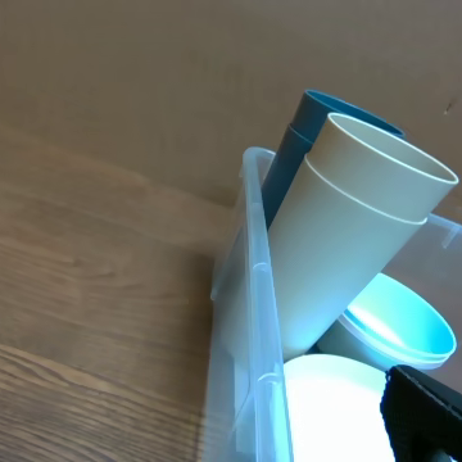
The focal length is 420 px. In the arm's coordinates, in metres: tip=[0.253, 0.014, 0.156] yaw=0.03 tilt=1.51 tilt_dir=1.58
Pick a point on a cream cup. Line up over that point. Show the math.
Cream cup: at (349, 231)
Where the gripper would land: below the image
Error right in the image ~ 0.118 m
Error up in the image ~ 0.163 m
Image right, in the arm's axes = (cos(yaw), sin(yaw)) = (cos(0.03), sin(0.03)) = (1.000, 0.030)
Image up, in the arm's axes = (-sin(yaw), cos(yaw)) = (-0.030, 1.000)
Move = error right * image right + error up * image up = 0.118 * (1.000, 0.030) + 0.163 * (-0.030, 1.000) = (0.113, 0.167) m
Target = tip + move = (0.253, 0.014) + (0.113, 0.167) = (0.366, 0.181) m
Distance to move = sqrt(0.113**2 + 0.167**2) = 0.202 m
Lined up before moving (within 0.02 m)? 0.202 >= 0.02, so no
